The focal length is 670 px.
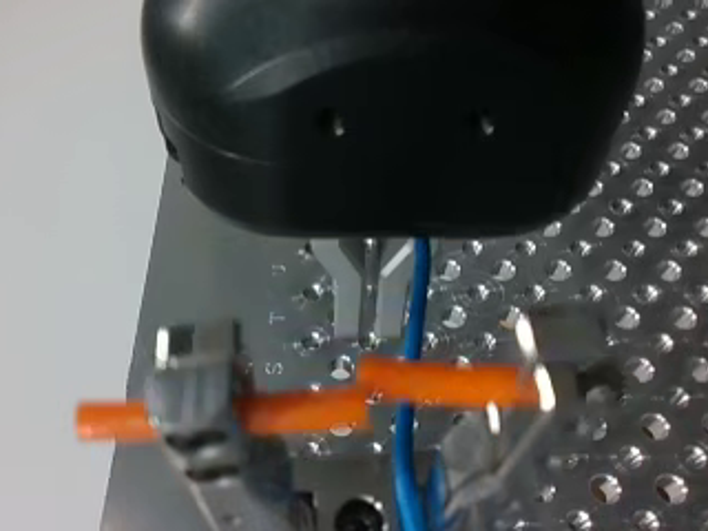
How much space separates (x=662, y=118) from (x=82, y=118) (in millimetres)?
258

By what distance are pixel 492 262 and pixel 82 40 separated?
237 mm

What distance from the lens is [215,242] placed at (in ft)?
0.838

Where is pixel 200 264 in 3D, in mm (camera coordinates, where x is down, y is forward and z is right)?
(0, 250, -58)

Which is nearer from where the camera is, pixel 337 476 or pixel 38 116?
pixel 337 476

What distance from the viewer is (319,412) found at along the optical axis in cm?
4.9

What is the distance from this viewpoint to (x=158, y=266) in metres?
0.248

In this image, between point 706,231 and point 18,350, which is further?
point 706,231

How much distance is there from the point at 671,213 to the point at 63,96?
27.2 cm

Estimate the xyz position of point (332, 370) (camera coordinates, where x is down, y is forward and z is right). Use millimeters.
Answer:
(36, 227, -7)

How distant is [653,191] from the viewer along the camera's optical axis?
27.5 centimetres

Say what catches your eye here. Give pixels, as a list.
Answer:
- orange bar (441, 381)
- grey block (198, 381)

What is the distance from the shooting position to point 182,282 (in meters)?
0.245

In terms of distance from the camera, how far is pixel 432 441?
0.703 ft

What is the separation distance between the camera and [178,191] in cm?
26.9

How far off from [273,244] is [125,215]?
0.065 m

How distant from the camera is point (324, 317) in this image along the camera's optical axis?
23.7cm

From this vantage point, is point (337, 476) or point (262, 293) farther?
point (262, 293)
